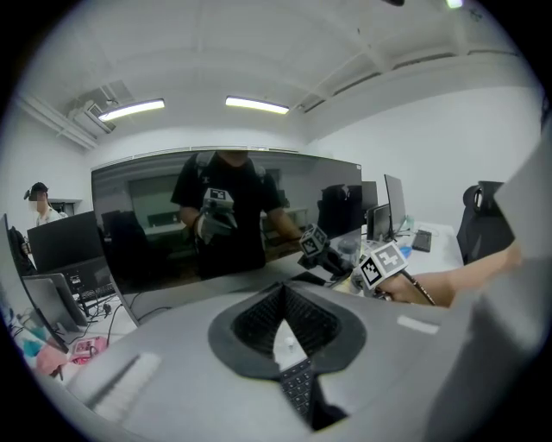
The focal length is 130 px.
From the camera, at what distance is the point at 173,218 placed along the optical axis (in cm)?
16.8

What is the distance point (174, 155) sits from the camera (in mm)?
151

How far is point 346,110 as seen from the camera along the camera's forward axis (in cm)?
212.5

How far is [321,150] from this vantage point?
2.949 m

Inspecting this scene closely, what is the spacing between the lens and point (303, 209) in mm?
278

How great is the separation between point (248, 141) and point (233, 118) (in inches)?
24.68

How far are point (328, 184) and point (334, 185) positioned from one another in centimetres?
2.3

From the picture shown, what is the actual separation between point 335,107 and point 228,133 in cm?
250.7

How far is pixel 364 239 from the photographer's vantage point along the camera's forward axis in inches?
34.05

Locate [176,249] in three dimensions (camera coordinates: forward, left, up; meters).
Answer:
(0.173, 0.162, -0.050)

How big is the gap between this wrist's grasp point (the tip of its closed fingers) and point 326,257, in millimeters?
271

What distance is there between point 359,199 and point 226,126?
3022 mm

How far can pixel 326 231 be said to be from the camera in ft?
1.065

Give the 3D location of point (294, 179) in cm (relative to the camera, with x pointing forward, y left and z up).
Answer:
(25.7, -3.3, 7.8)

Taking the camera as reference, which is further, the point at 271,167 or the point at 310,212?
the point at 310,212

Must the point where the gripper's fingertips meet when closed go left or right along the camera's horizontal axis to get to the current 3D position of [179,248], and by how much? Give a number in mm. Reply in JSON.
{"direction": "left", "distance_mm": 164}

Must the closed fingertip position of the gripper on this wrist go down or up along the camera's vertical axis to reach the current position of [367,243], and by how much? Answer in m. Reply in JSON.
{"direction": "down", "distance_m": 0.127}

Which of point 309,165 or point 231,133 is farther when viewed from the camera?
point 231,133

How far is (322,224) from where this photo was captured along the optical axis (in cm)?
31.3

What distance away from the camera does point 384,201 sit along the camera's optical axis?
1.940 metres

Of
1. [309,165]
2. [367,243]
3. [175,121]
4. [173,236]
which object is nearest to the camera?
[173,236]

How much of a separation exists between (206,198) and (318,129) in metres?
3.712

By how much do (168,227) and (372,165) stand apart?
9.246 feet

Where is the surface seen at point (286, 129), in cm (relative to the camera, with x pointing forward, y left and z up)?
(298.5, -22.4, 229.5)

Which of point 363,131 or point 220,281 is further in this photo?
point 363,131

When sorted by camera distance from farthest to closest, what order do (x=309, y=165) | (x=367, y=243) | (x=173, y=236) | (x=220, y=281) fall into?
(x=367, y=243)
(x=309, y=165)
(x=220, y=281)
(x=173, y=236)

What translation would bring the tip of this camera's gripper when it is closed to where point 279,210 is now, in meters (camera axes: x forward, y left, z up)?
(0.142, 0.006, 0.069)
